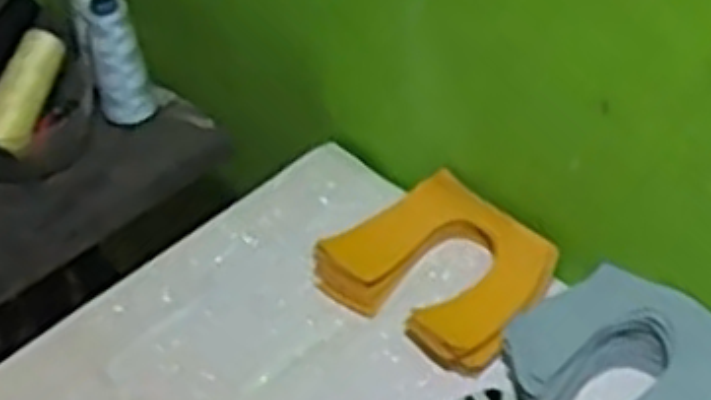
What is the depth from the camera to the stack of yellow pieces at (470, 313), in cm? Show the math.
Edges: (323, 239), (495, 357)
True span across the view ≈ 15.4 cm
Apparent span = √((495 − 323)² + (357 − 239)²) = 209 px
Focal length ≈ 1260 px
Distance from the camera = focal length × true span ÷ apparent span = 1260 × 15.4 ÷ 209 = 92.8 cm
